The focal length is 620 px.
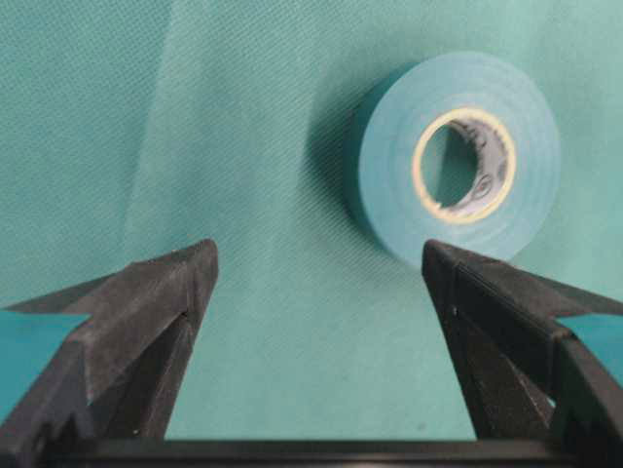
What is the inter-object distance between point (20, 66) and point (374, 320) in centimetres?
14.3

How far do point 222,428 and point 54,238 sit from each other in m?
0.085

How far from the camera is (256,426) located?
21.7 cm

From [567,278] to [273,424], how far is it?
0.424 feet

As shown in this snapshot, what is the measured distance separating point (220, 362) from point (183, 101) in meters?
0.087

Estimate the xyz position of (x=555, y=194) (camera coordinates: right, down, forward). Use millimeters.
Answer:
(90, -12, 219)

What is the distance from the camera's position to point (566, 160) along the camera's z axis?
24.1 centimetres

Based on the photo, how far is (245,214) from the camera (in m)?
0.207

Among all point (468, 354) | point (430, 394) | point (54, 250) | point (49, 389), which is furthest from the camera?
point (430, 394)

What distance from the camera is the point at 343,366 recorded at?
22.4 centimetres

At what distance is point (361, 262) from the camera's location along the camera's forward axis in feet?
0.727

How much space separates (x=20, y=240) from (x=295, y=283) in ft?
0.291

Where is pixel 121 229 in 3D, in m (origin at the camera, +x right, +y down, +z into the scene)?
(-0.056, 0.000, 0.195)

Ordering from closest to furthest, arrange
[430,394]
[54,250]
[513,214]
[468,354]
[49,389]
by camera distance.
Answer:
[49,389] < [468,354] < [54,250] < [513,214] < [430,394]

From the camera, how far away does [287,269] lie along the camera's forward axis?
0.701 ft

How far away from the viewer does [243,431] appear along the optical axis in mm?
216

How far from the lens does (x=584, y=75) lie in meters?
0.239

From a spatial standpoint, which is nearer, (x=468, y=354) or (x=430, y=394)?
(x=468, y=354)

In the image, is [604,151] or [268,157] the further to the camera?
[604,151]

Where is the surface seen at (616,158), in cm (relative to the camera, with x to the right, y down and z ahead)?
(12.7, -2.9, 24.7)

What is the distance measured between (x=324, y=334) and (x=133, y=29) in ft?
0.392

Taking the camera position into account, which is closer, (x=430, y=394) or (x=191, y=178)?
(x=191, y=178)

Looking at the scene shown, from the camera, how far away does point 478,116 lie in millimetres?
204
